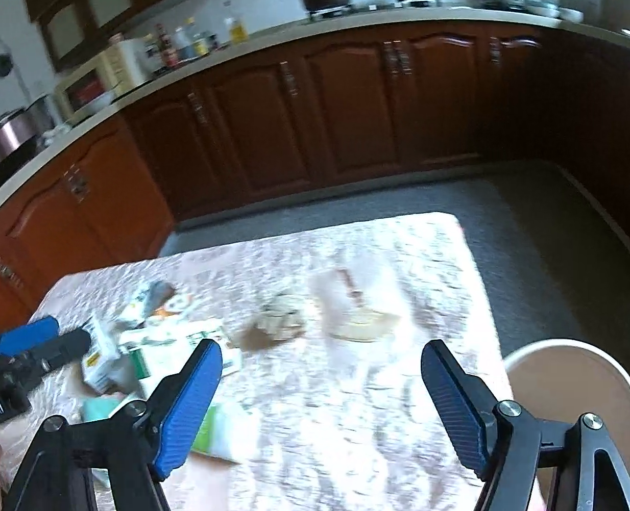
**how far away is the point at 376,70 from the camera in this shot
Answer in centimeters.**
104.7 centimeters.

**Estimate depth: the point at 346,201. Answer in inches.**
Looks like 56.6 inches.

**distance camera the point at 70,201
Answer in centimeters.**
The depth is 85.0 centimeters.

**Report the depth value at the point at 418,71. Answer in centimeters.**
The depth is 103.8 centimeters.

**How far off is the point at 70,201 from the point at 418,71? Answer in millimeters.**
That's roughly 1383 millimeters.

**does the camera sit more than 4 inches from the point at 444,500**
Yes.

